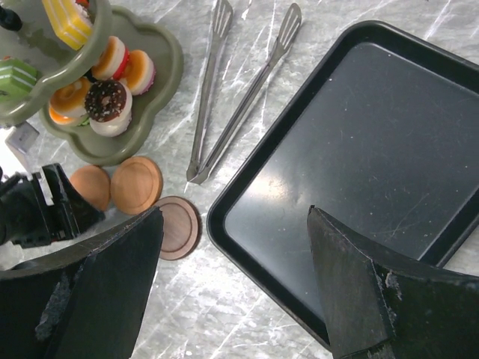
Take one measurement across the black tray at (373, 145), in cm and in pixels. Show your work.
Actual size ≈ 33.9 cm
Edge pixels: (277, 301), (463, 59)
Size in the image = √((463 − 277)² + (301 − 59)²) = 305 px
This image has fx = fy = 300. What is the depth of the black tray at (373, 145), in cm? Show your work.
Distance from the camera = focal length × actual size / size in the image = 300 × 33.9 / 305 = 33.3 cm
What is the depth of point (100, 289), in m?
0.088
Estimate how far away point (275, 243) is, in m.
0.374
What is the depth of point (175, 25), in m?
0.478
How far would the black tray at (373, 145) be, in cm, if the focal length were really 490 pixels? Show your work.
Distance from the camera = focal length × actual size / size in the image = 490 × 33.9 / 305 = 54.5 cm
